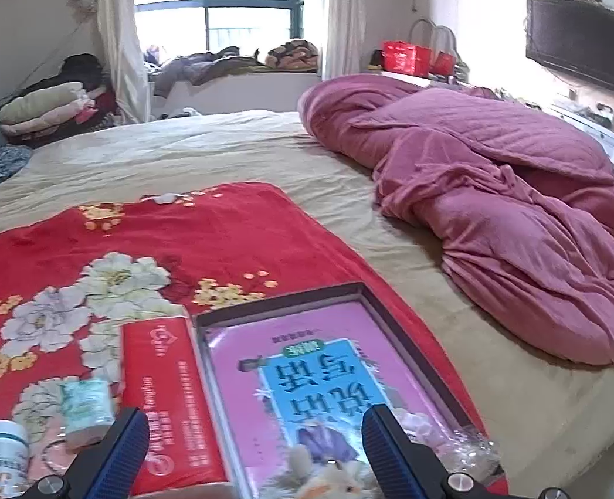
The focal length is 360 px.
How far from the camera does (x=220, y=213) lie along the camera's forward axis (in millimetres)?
686

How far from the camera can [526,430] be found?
31.9 cm

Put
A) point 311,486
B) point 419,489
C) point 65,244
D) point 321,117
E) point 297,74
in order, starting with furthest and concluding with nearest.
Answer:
1. point 297,74
2. point 321,117
3. point 65,244
4. point 311,486
5. point 419,489

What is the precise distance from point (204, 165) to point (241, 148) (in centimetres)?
20.6

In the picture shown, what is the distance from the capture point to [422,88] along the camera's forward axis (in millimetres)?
1110

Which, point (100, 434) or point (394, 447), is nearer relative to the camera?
point (394, 447)

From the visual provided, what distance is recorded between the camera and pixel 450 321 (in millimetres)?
466

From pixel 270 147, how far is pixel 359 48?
2328mm

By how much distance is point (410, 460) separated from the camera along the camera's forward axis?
0.08 metres

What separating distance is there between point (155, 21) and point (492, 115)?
125.07 inches

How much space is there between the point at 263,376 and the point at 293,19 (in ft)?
12.66

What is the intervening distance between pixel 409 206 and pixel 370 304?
11.18 inches

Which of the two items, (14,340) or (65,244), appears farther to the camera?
(65,244)

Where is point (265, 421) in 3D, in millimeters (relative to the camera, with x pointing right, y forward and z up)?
(-38, 315, -163)

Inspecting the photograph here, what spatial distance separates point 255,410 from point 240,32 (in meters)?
3.71

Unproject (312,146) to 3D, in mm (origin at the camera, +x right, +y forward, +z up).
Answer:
(27, 1221, 360)

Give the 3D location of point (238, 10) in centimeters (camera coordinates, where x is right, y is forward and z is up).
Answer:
(-56.3, 300.0, 244.8)

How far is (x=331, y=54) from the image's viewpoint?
276.1cm

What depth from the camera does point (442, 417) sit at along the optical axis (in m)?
0.33

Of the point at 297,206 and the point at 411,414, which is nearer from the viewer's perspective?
the point at 411,414

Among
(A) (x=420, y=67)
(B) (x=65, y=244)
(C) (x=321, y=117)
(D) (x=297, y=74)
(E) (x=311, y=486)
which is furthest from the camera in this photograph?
(D) (x=297, y=74)

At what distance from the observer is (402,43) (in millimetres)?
2552

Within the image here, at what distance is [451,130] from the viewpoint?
804mm
